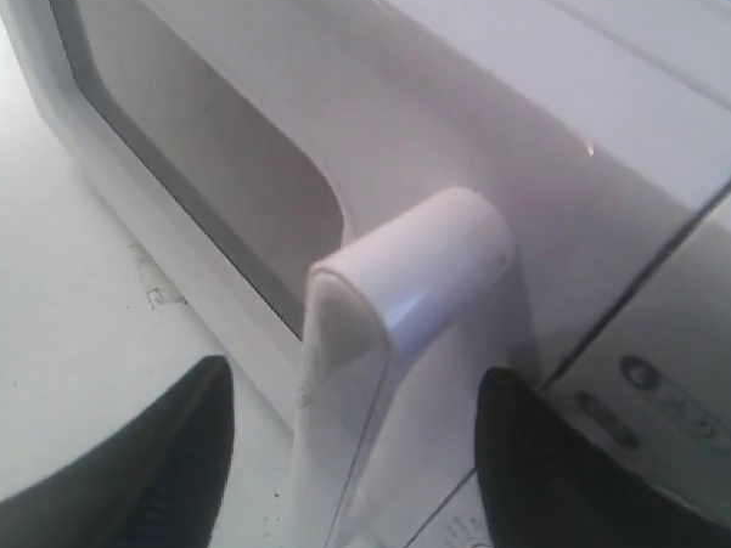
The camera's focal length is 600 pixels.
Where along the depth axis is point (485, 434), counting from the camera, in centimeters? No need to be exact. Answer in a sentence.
The camera is separated from point (485, 434) by 10 cm.

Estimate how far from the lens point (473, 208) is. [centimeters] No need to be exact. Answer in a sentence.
The camera is separated from point (473, 208) by 11 cm.

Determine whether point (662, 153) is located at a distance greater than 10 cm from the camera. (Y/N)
N

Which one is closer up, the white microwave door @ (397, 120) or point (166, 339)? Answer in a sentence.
Of the two, the white microwave door @ (397, 120) and point (166, 339), the one nearest the camera is the white microwave door @ (397, 120).

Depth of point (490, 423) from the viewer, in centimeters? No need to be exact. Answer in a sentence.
Point (490, 423) lies at roughly 10 cm from the camera.

